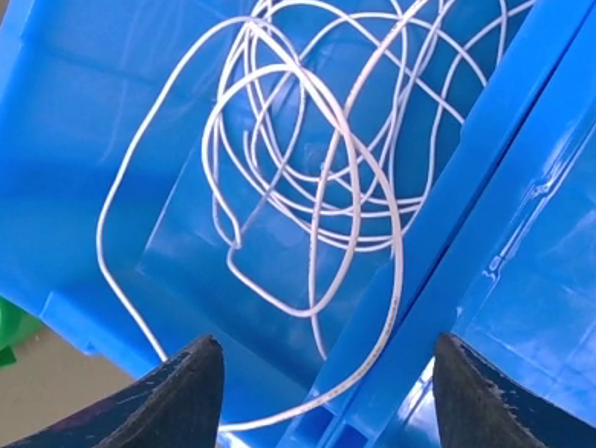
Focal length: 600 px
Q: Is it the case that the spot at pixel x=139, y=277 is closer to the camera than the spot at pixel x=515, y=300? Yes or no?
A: No.
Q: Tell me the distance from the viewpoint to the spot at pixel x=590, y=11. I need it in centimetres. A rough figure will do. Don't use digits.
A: Thirteen centimetres.
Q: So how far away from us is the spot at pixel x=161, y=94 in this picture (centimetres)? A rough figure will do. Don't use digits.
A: Twenty-five centimetres.
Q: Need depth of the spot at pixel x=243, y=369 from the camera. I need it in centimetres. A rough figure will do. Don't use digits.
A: Twenty-seven centimetres.
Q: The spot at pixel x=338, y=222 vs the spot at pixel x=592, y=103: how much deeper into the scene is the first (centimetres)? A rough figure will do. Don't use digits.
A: Thirteen centimetres.
